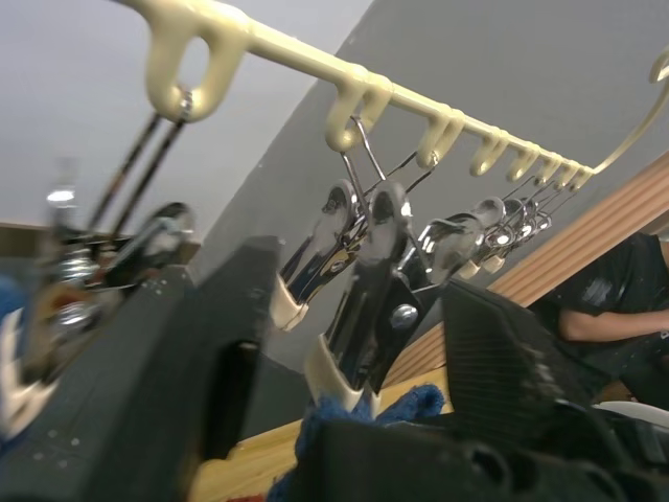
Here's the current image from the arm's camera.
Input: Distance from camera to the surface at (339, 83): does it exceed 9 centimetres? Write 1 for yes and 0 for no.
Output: 1
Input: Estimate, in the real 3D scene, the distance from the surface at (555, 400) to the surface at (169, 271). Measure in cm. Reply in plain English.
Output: Taking depth into account, the surface at (555, 400) and the surface at (169, 271) are 6.9 centimetres apart.
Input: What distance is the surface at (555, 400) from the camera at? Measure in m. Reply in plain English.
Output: From the viewpoint of this photo, the surface at (555, 400) is 0.064 metres away.
